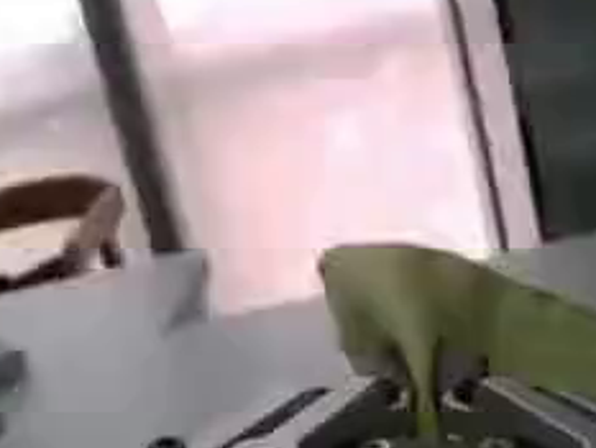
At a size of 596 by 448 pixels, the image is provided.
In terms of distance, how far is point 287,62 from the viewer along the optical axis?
67.67 inches

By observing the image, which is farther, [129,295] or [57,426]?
[129,295]

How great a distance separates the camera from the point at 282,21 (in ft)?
5.563

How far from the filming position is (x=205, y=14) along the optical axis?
1716 millimetres

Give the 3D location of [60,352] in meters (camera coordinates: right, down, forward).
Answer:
(-0.182, 0.097, 0.679)

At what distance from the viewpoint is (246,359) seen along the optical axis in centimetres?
57.0

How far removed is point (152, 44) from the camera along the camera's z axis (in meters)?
1.751

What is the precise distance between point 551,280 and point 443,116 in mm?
1172

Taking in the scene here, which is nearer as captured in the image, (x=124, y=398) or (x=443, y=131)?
(x=124, y=398)

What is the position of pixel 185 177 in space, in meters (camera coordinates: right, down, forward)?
(-0.234, -0.101, 1.823)

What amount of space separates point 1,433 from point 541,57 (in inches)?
45.91

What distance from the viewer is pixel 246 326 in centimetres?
62.5

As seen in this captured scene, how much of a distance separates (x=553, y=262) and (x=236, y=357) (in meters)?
0.229

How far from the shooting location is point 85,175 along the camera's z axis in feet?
5.762

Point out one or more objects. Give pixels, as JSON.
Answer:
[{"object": "yellow-green cloth", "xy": [574, 367]}]

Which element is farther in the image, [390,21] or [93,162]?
[93,162]

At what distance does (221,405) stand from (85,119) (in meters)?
1.408

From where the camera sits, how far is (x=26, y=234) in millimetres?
1811
